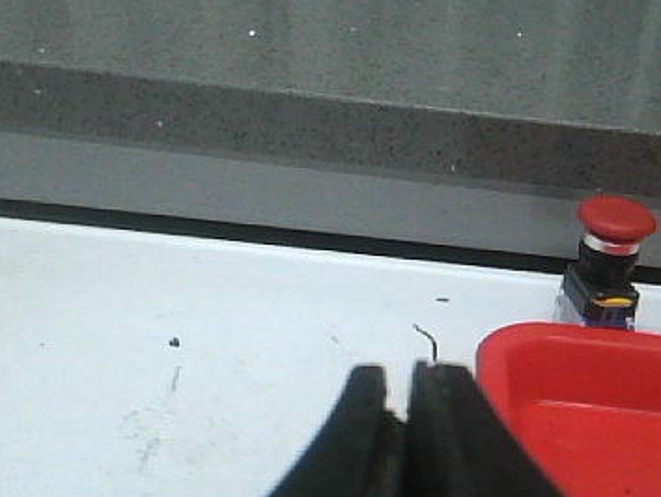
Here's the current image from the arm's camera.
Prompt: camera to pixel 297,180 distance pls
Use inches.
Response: 21.3 in

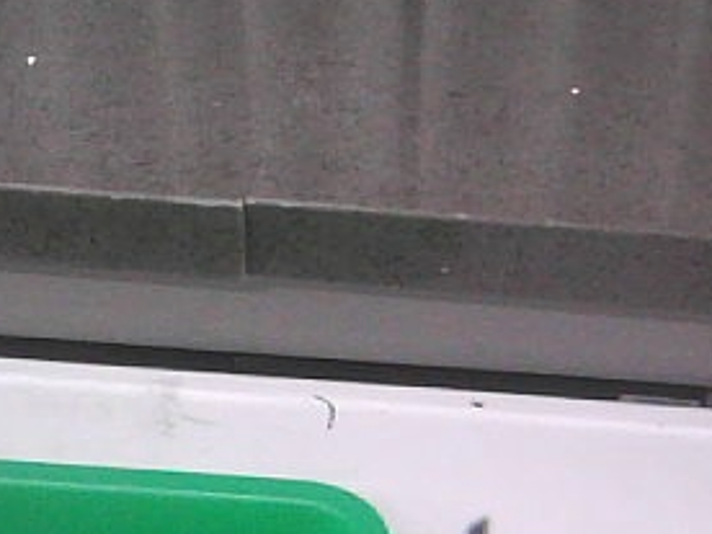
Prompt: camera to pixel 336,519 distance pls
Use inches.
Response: 18.7 in

